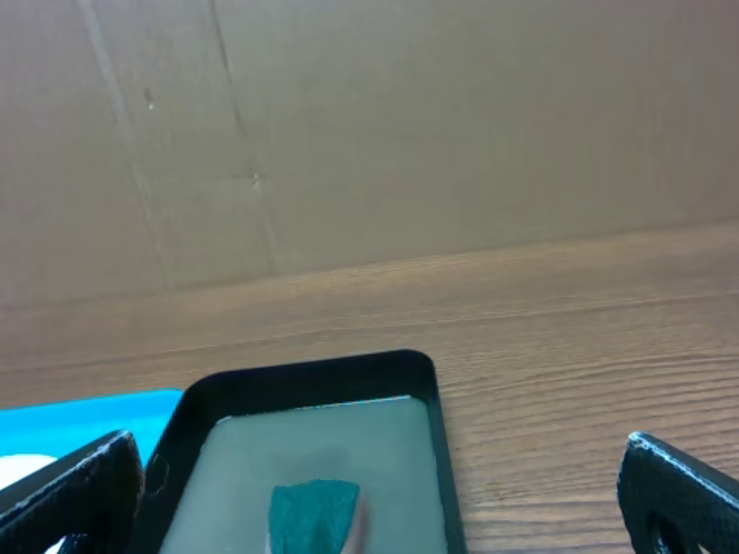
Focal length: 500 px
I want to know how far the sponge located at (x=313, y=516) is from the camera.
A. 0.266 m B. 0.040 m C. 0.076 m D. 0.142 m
A
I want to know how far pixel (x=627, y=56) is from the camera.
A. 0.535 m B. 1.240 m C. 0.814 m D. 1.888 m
A
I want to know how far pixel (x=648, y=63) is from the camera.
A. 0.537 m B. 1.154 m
A
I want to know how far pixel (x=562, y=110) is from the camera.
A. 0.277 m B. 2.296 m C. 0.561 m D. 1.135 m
C
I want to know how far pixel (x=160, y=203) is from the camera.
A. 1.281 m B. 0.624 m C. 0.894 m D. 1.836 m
B
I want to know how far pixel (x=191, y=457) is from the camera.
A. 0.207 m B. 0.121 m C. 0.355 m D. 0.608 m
C
